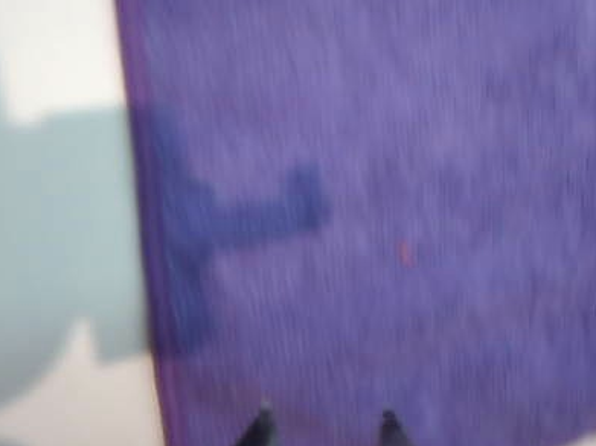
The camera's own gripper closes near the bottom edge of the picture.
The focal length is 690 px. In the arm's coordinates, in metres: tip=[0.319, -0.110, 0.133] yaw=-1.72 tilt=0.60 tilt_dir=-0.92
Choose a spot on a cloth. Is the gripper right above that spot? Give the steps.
Cloth: pixel (505, 96)
Where the gripper would land: (201, 273)
Error right in the picture ≈ 0.091 m
Error up in the picture ≈ 0.049 m
Picture right, in the arm's axes = (cos(yaw), sin(yaw)) = (cos(-1.72), sin(-1.72)) = (-0.149, -0.989)
Picture up, in the arm's axes = (-sin(yaw), cos(yaw)) = (0.989, -0.149)
Move = error right × picture right + error up × picture up = 0.091 × (-0.149, -0.989) + 0.049 × (0.989, -0.149) = (0.035, -0.097) m
New position = tip + move = (0.319, -0.110) + (0.035, -0.097) = (0.354, -0.207) m
Length of the move = √(0.035² + (-0.097)²) = 0.103 m
Lined up (within 0.02 m)? 0.103 ≥ 0.02, so no
